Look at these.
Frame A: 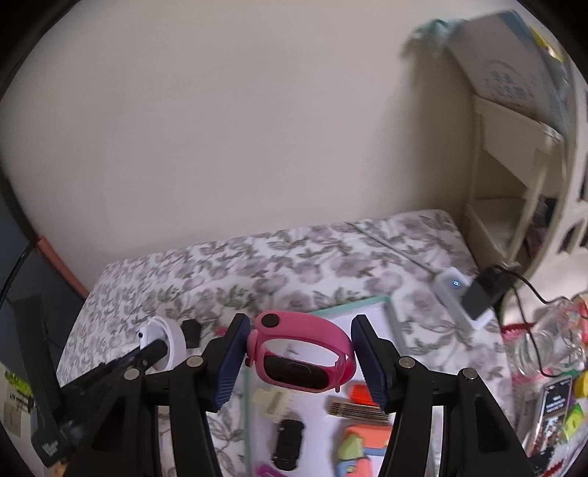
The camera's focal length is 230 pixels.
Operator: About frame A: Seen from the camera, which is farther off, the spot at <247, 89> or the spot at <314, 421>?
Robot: the spot at <247, 89>
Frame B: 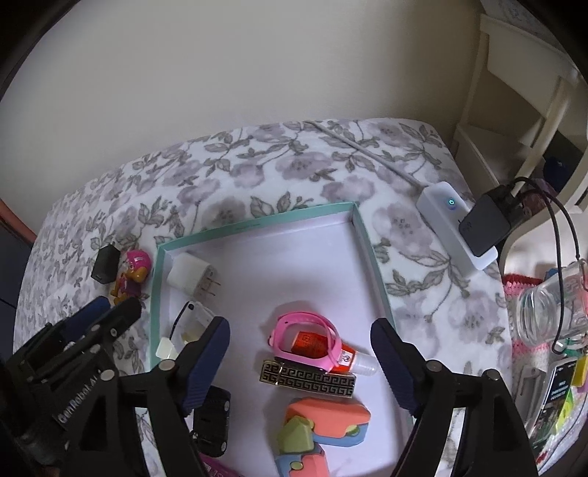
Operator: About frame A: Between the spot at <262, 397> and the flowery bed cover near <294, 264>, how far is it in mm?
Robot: 267 mm
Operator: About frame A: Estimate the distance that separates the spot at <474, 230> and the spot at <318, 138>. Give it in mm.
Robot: 425 mm
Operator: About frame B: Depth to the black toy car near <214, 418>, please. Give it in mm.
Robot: 149 mm
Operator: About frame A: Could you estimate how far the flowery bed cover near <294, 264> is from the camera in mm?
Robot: 460 mm
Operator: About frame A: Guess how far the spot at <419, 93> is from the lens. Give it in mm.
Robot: 307 mm
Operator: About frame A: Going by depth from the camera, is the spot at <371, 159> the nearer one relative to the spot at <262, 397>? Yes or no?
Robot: no
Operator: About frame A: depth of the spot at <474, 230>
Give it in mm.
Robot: 424 mm
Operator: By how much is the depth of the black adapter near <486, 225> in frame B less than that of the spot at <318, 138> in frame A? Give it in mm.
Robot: 258 mm
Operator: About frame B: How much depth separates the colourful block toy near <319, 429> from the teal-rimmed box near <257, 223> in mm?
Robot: 91 mm
